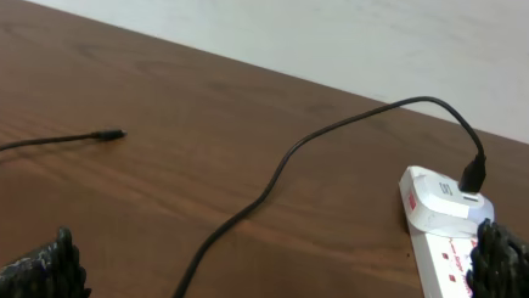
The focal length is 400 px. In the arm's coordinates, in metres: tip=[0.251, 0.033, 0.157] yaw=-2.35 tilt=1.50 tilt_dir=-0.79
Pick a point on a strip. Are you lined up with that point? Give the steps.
Strip: pixel (444, 246)
Where the gripper would land if it went straight down: below the picture
Error right in the picture ~ 0.179 m
Error up in the picture ~ 0.178 m
Picture right, in the arm's axes = (cos(yaw), sin(yaw)) = (cos(-2.35), sin(-2.35)) = (-0.703, -0.711)
Picture up, in the arm's axes = (-sin(yaw), cos(yaw)) = (0.711, -0.703)
Move = error right * picture right + error up * picture up = 0.179 * (-0.703, -0.711) + 0.178 * (0.711, -0.703) = (0.001, -0.252) m
New position = tip + move = (0.251, 0.033) + (0.001, -0.252) = (0.252, -0.219) m
Distance to move = sqrt(0.001**2 + (-0.252)**2) = 0.252 m
Lined up (within 0.02 m)? 0.252 >= 0.02, so no
